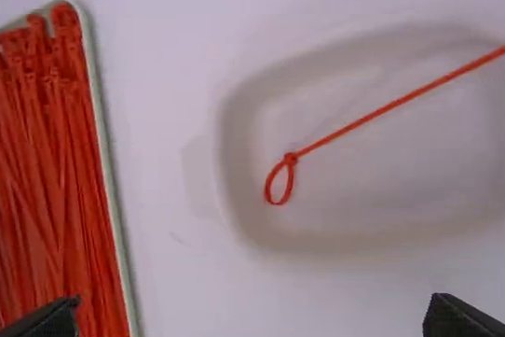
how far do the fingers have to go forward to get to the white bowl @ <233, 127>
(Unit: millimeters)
approx. 214 millimeters

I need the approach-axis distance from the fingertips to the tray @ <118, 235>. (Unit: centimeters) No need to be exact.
approx. 21 centimeters

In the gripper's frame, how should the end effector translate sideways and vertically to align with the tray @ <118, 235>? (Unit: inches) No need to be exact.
5 inches left; 5 inches down

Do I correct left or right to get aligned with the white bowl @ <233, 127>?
left

